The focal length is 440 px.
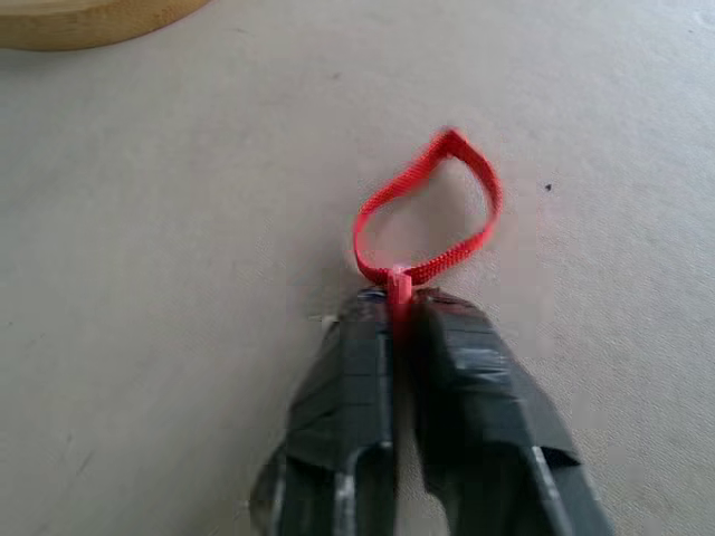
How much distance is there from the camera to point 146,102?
140mm

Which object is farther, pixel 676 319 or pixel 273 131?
pixel 273 131

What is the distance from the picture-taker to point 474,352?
0.067 meters

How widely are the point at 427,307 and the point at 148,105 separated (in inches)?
4.52

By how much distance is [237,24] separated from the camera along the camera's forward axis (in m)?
0.155

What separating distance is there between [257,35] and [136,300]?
0.101 m

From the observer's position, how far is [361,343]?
0.070 meters

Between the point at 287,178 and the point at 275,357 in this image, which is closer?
the point at 275,357

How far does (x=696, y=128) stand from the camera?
12.2 centimetres

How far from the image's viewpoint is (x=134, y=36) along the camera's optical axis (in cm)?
15.5

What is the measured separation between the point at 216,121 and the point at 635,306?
12.3 cm

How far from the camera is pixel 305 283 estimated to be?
0.107 metres

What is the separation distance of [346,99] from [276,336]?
0.076 metres

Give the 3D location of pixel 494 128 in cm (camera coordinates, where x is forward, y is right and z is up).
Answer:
(12.5, 4.0, 3.9)

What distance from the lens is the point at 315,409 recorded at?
0.203ft

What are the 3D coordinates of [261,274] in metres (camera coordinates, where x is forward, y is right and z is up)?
(0.109, -0.022, -0.002)

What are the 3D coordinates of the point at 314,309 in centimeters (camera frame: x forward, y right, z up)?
(10.3, -0.9, -1.0)

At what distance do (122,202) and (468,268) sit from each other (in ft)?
0.315

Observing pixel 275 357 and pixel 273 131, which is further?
pixel 273 131

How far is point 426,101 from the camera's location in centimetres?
13.1

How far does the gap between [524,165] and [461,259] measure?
0.035m
